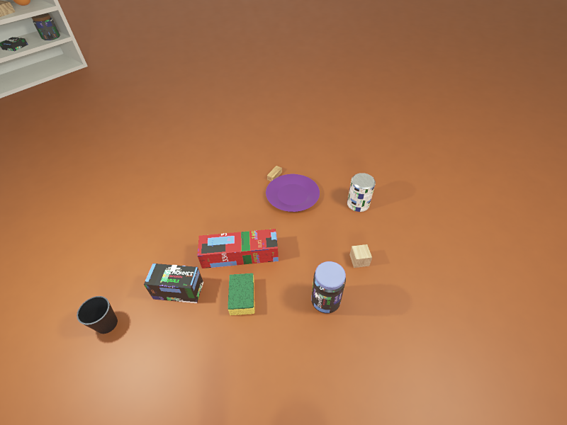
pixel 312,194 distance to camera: 43.7 inches
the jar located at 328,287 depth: 29.0 inches
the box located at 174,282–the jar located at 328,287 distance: 14.9 inches
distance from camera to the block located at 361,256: 35.3 inches
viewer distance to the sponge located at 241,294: 32.7 inches
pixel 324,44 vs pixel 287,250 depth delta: 41.0 inches
